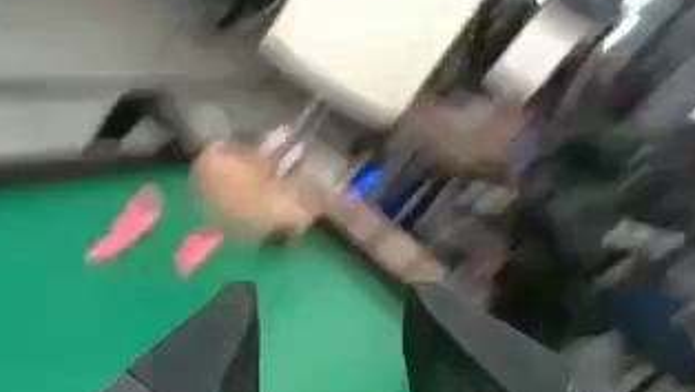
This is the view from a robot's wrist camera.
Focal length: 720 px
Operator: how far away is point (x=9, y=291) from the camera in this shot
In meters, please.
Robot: approximately 0.468 m
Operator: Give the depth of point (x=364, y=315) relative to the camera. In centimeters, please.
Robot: approximately 72.9 cm
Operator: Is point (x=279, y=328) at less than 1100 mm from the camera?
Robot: yes
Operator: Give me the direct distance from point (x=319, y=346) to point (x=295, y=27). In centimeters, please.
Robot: approximately 29.3 cm
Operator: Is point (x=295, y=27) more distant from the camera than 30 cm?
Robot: yes
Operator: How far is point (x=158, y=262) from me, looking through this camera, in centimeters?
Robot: approximately 60.3 cm
